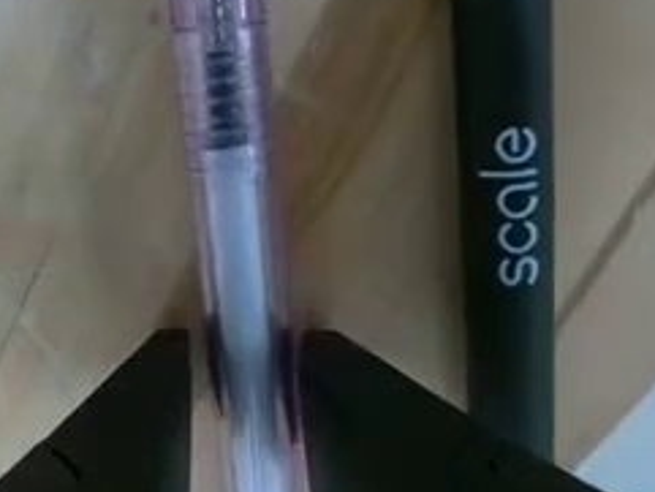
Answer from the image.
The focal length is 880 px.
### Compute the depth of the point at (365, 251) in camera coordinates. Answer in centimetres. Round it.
11 cm

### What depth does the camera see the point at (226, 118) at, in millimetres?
94 mm

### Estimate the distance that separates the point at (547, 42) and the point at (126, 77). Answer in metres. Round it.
0.04 m

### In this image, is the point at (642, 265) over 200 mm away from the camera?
No

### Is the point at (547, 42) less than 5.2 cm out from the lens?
No

